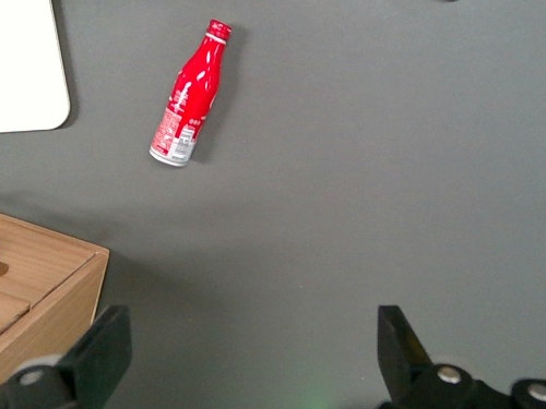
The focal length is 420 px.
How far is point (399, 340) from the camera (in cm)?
11.3
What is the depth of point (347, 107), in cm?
55.1
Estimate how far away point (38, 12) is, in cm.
54.1
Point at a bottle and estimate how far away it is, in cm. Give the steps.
Position in the image: (194, 92)
Opposite edges: (167, 162), (221, 21)
Apparent size = √((221 − 167)² + (162 − 21)²) = 151 px
True size ≈ 18.5 cm
Distance from the camera = focal length × true size / apparent size = 420 × 18.5 / 151 = 51.5 cm
